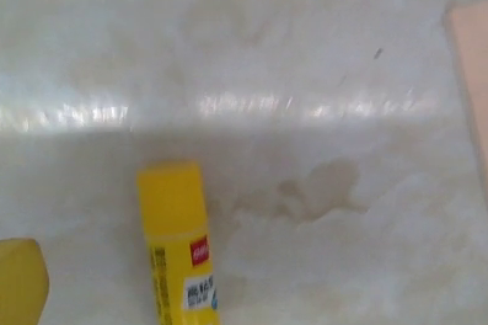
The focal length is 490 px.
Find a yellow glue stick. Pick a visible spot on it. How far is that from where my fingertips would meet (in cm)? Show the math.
Where the fingertips would meet: pixel (287, 268), depth ≈ 9.4 cm
Yellow glue stick: pixel (170, 188), depth ≈ 18.8 cm
Ahead = object depth - fingertip depth = 18.8 - 9.4 = 9.4 cm
Right of the fingertips ≈ -4.5 cm
Down from the fingertips ≈ 0.4 cm
Total distance = √(ahead² + right² + down²) = √(9.4² + (-4.5)² + 0.4²) = 10.4 cm
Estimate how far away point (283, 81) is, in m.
0.22
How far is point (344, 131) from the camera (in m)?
0.23
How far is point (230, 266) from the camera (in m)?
0.22
